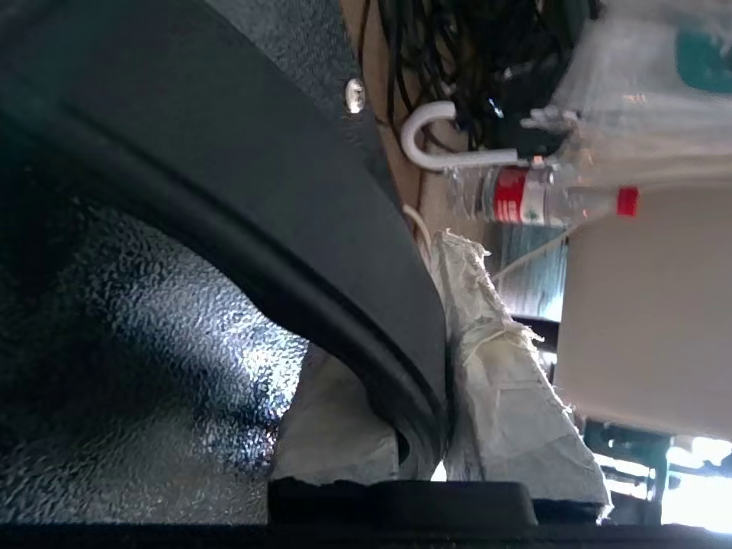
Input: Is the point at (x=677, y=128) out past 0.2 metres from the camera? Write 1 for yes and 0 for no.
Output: 1
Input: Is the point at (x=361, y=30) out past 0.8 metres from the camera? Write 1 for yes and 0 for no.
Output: 0
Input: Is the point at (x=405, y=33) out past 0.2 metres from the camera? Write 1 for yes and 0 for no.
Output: 1
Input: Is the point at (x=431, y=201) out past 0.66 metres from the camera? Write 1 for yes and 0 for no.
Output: 0
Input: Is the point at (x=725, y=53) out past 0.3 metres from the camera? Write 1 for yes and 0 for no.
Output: 1
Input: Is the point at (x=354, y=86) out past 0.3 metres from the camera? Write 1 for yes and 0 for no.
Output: 1
